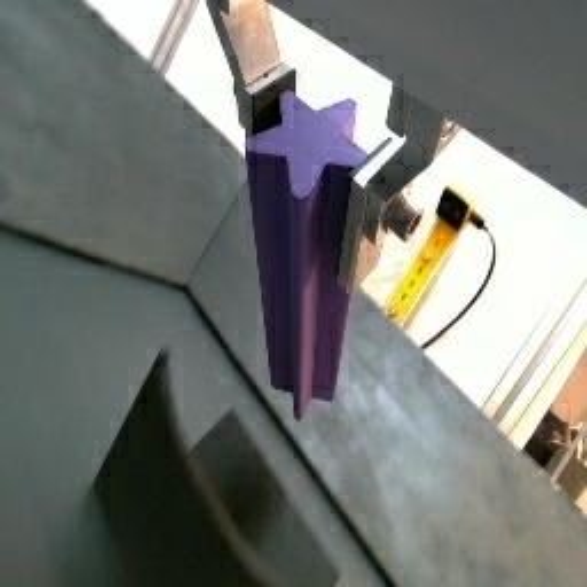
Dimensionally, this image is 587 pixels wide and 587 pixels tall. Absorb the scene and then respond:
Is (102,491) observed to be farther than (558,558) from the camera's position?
No

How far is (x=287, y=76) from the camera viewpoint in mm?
137

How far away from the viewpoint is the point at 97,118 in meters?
0.387

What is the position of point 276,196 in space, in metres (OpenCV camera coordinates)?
(-0.004, -0.026, 0.124)

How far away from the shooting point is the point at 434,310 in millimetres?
570

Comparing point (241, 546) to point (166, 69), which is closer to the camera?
point (241, 546)

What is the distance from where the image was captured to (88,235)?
0.372 m

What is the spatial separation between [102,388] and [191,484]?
128mm

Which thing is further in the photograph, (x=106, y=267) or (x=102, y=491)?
(x=106, y=267)

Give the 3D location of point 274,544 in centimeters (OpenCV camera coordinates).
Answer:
(-0.8, 12.7, 24.2)

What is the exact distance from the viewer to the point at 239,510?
25.2cm

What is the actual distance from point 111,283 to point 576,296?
56.1 centimetres

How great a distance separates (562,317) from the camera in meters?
0.456

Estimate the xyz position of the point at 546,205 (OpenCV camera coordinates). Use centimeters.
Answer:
(37.6, -9.9, 51.3)

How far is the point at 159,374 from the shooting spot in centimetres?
19.2

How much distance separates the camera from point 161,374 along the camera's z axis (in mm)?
192

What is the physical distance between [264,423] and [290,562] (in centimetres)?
16.4

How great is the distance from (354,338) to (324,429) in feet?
0.364

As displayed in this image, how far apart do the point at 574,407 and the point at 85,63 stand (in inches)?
183.74

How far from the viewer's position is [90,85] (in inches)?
15.00

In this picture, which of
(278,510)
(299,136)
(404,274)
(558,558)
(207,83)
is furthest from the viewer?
(207,83)

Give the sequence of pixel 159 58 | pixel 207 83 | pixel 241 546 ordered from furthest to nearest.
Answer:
pixel 159 58
pixel 207 83
pixel 241 546

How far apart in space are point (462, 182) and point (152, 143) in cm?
46.0
